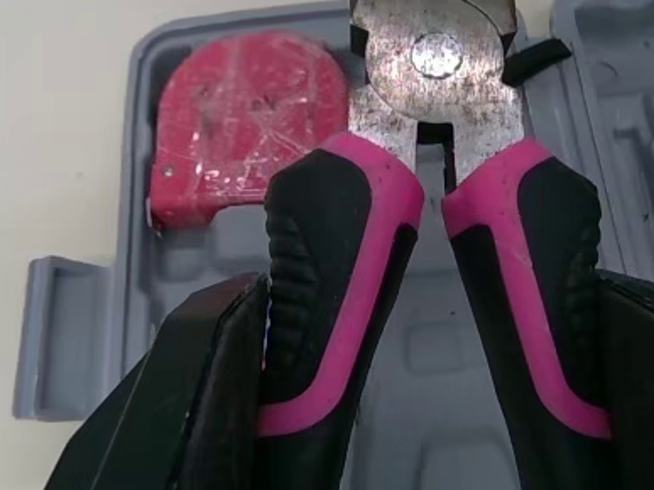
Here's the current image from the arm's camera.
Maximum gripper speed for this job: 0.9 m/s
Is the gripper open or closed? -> Open, fingers spread apart
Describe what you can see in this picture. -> A pair of pliers with pink and black handles and a scuffed red tape measure are in view over a grey molded plastic tray on a pale surface, with dark gripper fingers at the lower edges.
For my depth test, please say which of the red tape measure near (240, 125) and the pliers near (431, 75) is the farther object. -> The red tape measure
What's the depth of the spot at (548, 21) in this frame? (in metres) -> 0.212 metres
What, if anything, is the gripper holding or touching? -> Its fingers appear to be against the outer sides of the pliers' handles.
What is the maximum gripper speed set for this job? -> 0.9 m/s
